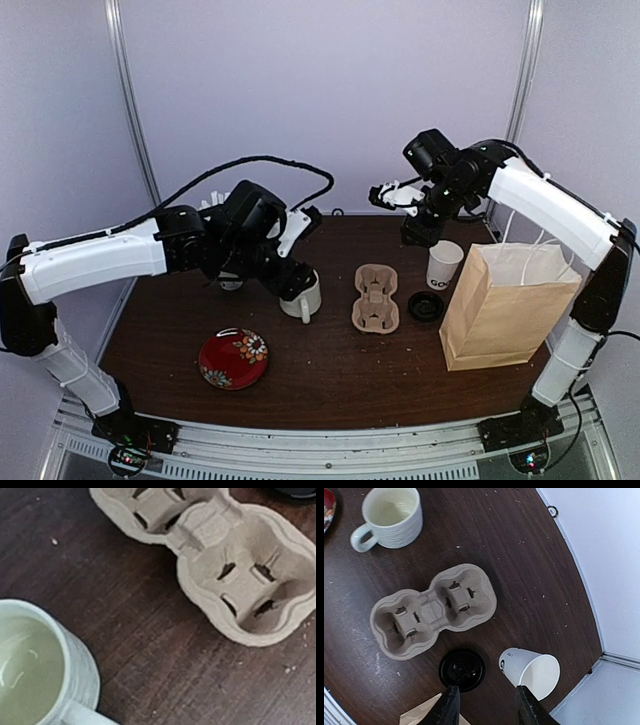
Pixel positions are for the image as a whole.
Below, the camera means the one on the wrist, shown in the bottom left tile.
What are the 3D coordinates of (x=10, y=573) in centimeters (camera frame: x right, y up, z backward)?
(-13.2, 2.9, -34.9)

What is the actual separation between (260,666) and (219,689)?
3.9cm

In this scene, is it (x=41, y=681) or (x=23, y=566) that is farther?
(x=23, y=566)

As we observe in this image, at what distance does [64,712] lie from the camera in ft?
0.772

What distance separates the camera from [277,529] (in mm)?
313

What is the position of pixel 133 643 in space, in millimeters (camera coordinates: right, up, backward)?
(-20, -29, -328)

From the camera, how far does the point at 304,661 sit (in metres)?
0.321

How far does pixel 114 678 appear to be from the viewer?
0.318m

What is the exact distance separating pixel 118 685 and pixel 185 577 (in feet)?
0.326

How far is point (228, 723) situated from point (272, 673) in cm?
5.3

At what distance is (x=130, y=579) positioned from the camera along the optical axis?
34.5 cm

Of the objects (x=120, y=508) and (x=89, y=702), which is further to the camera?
(x=120, y=508)

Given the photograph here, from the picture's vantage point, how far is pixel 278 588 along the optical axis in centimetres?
33.9

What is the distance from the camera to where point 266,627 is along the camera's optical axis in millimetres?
296

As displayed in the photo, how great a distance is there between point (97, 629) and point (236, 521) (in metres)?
0.143

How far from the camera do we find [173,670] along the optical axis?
32.0 cm
